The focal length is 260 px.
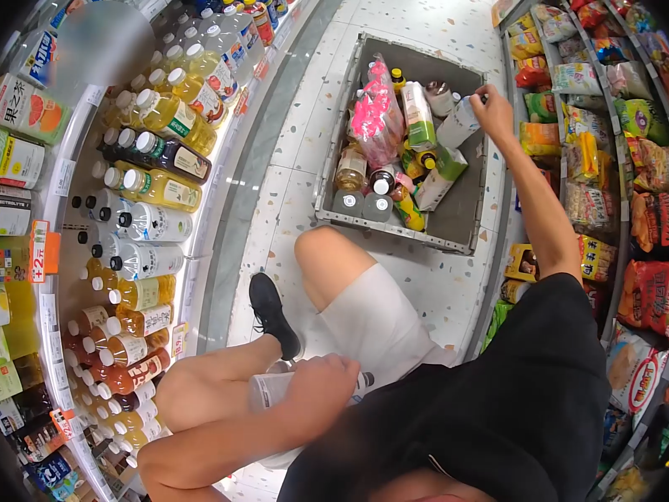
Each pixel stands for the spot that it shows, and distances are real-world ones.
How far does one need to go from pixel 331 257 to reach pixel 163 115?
0.510m

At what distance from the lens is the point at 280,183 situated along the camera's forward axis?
864mm

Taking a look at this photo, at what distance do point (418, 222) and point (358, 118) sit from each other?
1.376 ft

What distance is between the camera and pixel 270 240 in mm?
869

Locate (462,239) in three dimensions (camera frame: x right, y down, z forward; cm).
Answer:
(33.3, -3.1, 61.0)

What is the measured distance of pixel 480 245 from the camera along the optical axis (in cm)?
87.2

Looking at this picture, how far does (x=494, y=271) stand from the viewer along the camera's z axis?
0.851 meters

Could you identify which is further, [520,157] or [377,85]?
[377,85]

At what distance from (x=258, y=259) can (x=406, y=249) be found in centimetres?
51.4

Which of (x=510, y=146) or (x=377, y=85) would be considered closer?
(x=510, y=146)

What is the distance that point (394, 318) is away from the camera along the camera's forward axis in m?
0.513

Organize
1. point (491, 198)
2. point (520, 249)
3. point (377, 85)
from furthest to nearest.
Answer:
point (491, 198), point (520, 249), point (377, 85)

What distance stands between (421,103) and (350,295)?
23.43 inches

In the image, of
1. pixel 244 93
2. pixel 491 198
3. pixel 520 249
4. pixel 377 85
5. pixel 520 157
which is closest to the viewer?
pixel 520 157

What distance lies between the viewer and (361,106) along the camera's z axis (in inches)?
19.90

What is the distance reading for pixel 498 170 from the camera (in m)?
0.868

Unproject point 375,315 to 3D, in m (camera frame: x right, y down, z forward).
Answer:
(0.083, 0.131, 0.509)

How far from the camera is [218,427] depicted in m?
0.259

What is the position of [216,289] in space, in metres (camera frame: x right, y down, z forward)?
(-0.433, 0.140, 0.868)

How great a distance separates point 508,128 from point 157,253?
32.08 inches

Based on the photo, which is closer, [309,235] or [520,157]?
[520,157]

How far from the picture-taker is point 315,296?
1.941 feet

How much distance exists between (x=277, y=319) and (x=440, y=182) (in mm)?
650
